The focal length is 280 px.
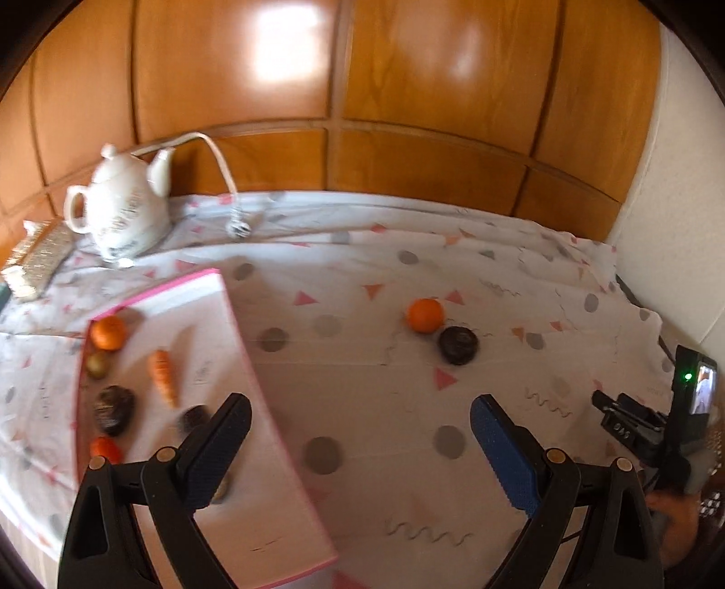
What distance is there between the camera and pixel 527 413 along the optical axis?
22.7 cm

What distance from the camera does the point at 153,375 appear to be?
19.4cm

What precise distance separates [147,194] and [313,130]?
283 mm

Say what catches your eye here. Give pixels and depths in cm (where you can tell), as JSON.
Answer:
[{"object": "red fruit", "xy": [105, 449]}, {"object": "dark round fruit", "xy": [458, 345], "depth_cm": 25.6}, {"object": "white teapot", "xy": [120, 213]}, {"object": "carrot", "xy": [163, 369], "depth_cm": 19.7}, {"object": "patterned box", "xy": [39, 258]}, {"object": "pink-rimmed tray", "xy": [226, 366], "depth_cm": 22.6}]

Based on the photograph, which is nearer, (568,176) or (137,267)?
(137,267)

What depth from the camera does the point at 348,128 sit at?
38.2 centimetres

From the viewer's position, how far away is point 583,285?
40.0cm

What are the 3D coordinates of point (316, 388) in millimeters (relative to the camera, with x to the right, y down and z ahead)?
(-37, 61, 228)

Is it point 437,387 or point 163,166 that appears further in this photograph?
point 163,166

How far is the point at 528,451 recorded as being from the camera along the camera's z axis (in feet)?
0.223

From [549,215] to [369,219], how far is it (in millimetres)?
424

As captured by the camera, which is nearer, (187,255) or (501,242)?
(187,255)

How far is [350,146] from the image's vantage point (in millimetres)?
403

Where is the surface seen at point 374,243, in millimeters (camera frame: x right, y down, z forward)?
(20, -99, 373)

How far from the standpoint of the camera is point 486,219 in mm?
483

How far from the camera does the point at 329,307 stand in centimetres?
29.8

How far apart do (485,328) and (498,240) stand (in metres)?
0.237

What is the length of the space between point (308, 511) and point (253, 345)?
0.156 m
